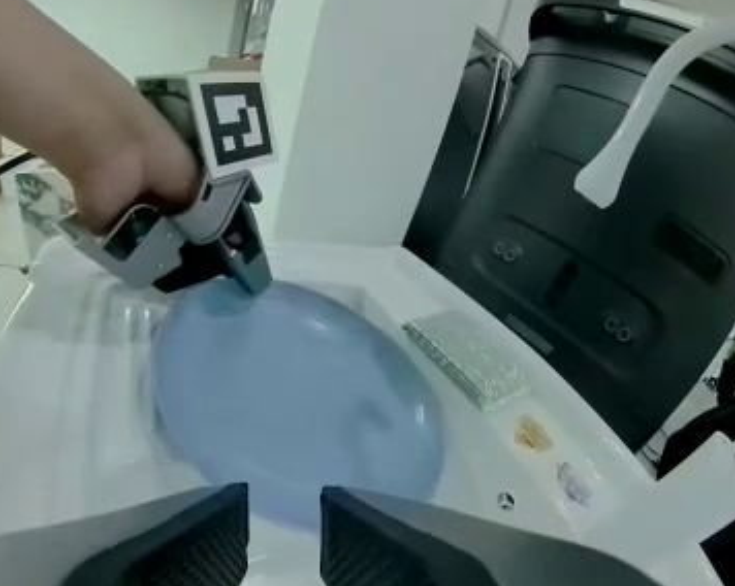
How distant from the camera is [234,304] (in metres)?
0.251

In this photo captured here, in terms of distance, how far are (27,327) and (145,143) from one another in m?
0.168

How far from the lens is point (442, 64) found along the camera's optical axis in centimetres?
42.1

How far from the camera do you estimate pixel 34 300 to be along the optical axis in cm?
16.1

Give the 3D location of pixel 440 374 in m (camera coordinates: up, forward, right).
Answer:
(-0.077, 0.299, 0.072)

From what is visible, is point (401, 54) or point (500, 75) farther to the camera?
point (500, 75)

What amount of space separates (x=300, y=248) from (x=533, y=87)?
53.4cm

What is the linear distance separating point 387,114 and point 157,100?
333mm

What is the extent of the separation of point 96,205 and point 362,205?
38.7 cm

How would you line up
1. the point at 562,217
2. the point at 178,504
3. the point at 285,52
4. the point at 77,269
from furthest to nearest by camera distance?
the point at 562,217
the point at 285,52
the point at 77,269
the point at 178,504

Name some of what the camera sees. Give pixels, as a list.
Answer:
- black bin (595, 234)

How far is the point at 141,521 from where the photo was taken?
54 millimetres

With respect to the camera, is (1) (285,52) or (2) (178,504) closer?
(2) (178,504)

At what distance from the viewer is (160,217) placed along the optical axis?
16.5 centimetres

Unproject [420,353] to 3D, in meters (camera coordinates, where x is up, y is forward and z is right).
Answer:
(-0.060, 0.317, 0.054)

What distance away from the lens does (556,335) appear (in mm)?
528

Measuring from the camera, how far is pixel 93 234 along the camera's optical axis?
0.140 m

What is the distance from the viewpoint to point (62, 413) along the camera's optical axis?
0.122 meters
